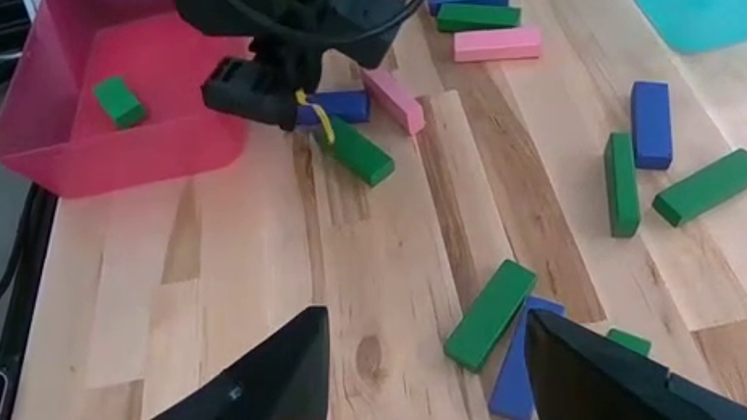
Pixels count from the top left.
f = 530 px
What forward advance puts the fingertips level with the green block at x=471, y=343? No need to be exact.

about 18 cm

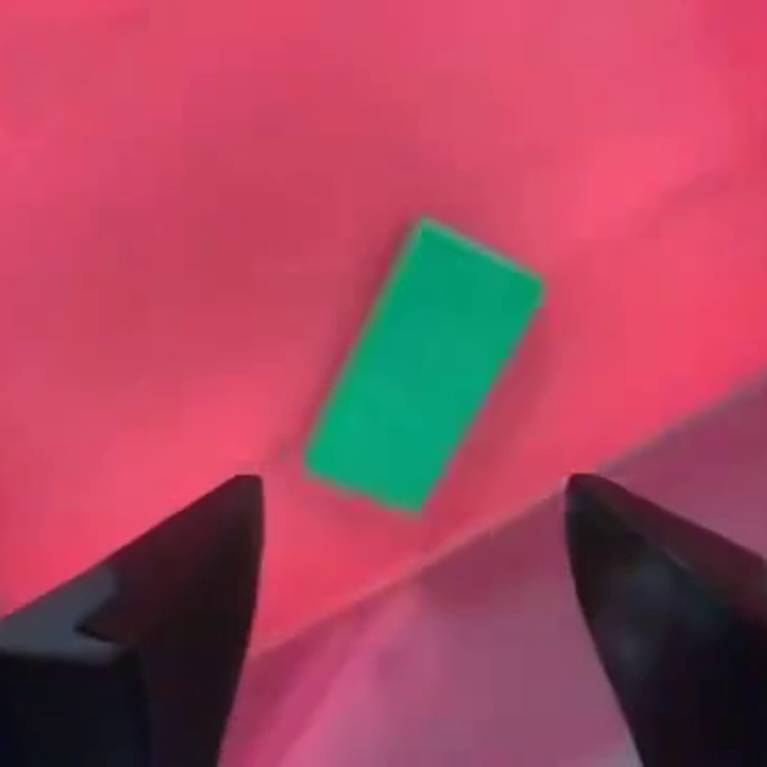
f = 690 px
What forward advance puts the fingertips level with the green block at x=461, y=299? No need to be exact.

about 5 cm

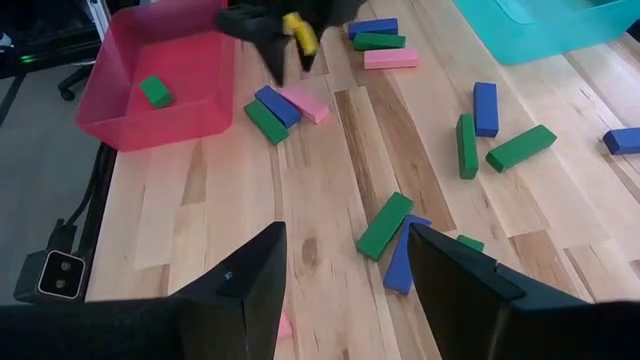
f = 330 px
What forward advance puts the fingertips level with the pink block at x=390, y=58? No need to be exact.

about 39 cm

